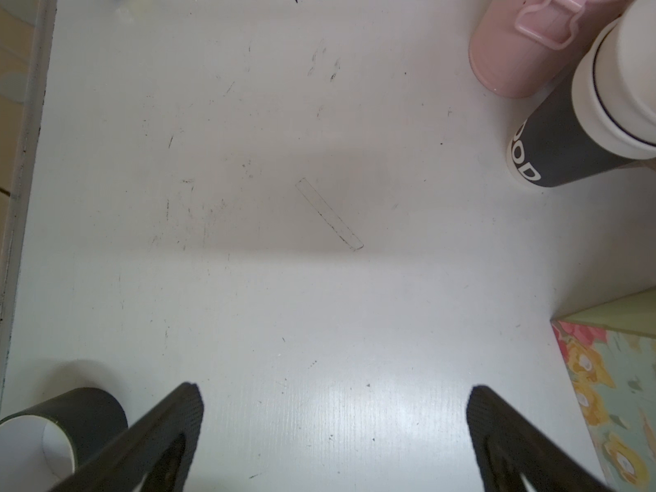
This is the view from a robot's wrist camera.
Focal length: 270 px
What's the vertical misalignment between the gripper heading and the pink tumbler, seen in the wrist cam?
Up by 12.9 centimeters.
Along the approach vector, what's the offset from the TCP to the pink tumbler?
About 20.6 centimeters.
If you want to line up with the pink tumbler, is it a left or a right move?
Right.
